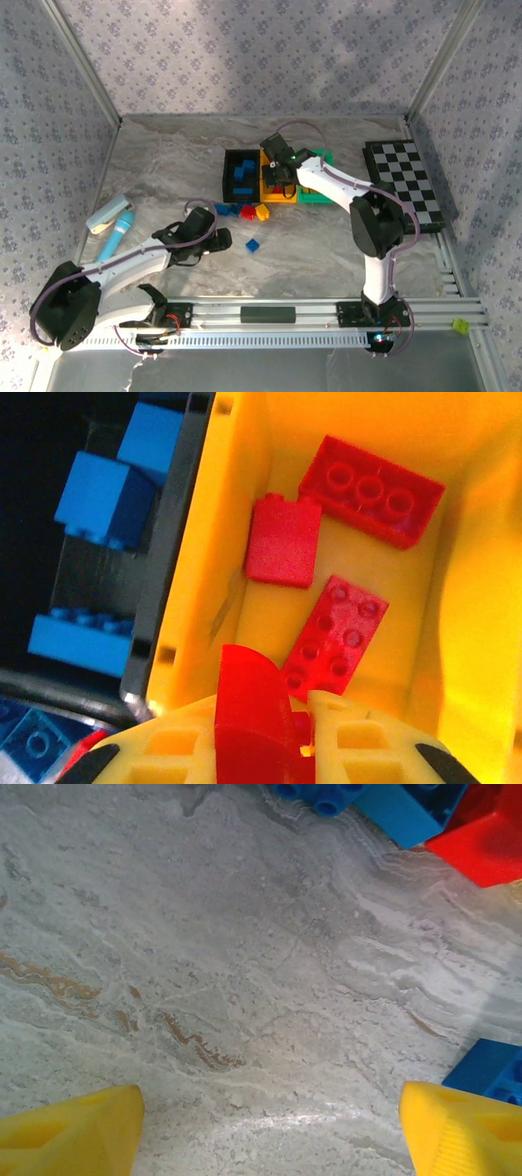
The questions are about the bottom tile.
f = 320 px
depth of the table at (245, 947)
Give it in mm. approximately 116 mm
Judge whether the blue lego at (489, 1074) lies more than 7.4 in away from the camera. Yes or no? no
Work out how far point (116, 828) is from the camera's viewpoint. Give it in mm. approximately 102 mm
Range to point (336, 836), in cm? approximately 12.5 cm
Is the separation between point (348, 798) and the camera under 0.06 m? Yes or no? no
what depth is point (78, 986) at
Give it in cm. approximately 10.0 cm
